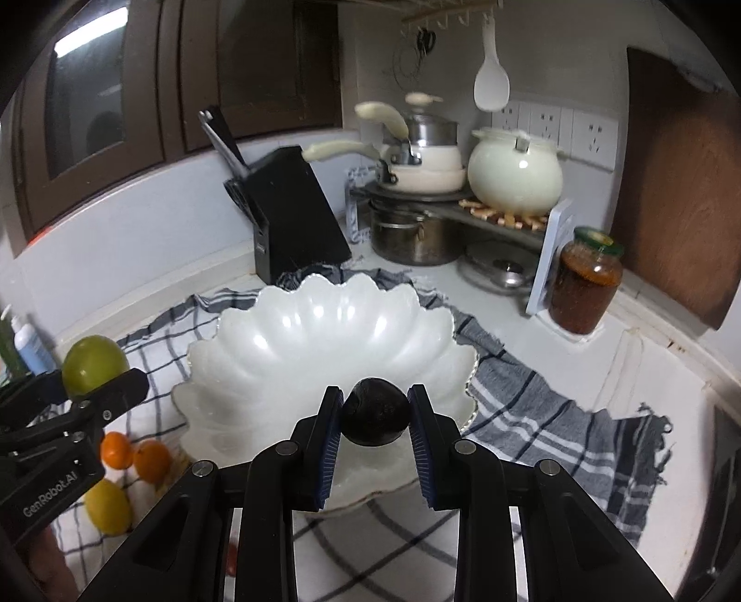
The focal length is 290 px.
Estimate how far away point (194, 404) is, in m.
0.224
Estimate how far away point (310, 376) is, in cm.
31.2
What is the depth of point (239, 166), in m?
0.337
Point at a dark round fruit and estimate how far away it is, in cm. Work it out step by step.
Location: (376, 412)
Edges: (347, 397), (402, 432)
Apparent size = sqrt((402 - 347)^2 + (432 - 397)^2) = 65 px
Physical size: about 2.6 cm
Distance from the camera = focal length * physical size / apparent size = 290 * 2.6 / 65 = 11.6 cm
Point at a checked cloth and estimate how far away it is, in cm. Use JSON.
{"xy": [389, 548], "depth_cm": 17.0}
